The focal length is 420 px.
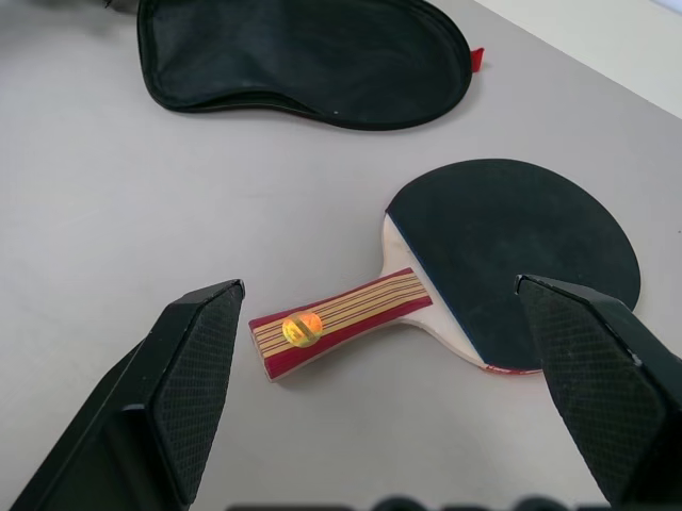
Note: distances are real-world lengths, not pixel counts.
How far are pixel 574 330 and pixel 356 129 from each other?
249 millimetres

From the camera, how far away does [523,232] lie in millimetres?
244

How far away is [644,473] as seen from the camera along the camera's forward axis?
0.06m

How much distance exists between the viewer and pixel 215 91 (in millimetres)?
297

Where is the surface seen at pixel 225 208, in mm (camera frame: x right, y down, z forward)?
(-68, -29, 256)

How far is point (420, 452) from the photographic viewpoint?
0.609ft

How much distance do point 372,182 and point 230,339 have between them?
0.659ft

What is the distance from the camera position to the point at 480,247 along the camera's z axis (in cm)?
23.6

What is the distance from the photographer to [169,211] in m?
0.25

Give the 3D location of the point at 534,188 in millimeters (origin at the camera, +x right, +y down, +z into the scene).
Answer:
(126, -42, 266)

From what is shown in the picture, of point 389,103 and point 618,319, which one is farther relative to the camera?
point 389,103

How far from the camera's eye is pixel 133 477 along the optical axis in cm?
6.2

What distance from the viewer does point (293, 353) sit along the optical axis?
0.589 feet

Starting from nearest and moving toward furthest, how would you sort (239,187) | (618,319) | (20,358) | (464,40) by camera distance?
(618,319) < (20,358) < (239,187) < (464,40)

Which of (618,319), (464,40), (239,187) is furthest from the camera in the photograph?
(464,40)

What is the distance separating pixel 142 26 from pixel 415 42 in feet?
0.73

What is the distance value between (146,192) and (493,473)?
241 millimetres

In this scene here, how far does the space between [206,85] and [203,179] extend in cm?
8.1

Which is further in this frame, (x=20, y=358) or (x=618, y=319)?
(x=20, y=358)

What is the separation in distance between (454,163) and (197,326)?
0.24 m

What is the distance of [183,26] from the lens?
323mm

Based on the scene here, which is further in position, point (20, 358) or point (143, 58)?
point (143, 58)

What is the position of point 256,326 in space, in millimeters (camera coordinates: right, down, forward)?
(-35, 31, 184)
